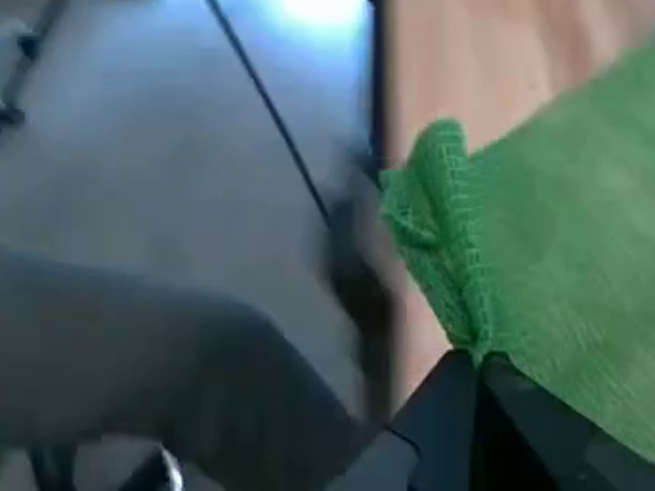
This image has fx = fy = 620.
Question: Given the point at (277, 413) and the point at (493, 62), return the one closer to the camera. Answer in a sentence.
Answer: Between the point at (277, 413) and the point at (493, 62), the lens is nearest to the point at (493, 62).

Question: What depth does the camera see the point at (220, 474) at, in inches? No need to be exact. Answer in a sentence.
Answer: From the lens, the point at (220, 474) is about 22 inches away.

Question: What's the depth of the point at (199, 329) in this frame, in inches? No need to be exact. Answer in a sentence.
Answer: Along the camera's viewing axis, the point at (199, 329) is 21 inches out.

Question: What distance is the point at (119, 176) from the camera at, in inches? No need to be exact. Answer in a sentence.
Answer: The depth of the point at (119, 176) is 66 inches.

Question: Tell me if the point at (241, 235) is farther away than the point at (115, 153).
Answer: nope

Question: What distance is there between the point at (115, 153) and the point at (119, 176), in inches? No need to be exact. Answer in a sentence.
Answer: The real-world distance between the point at (115, 153) and the point at (119, 176) is approximately 4 inches.

